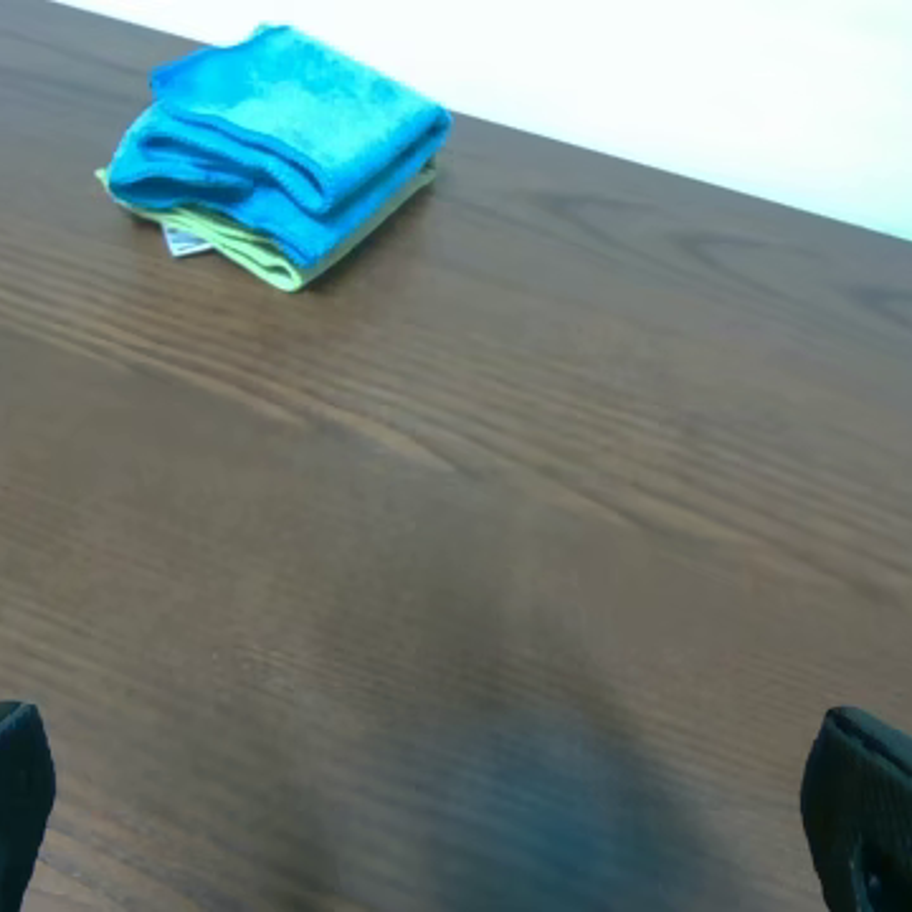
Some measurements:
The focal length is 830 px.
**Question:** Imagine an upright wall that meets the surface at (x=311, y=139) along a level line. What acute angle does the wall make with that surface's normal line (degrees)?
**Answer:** 14

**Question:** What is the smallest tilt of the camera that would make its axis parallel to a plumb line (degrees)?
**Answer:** 47

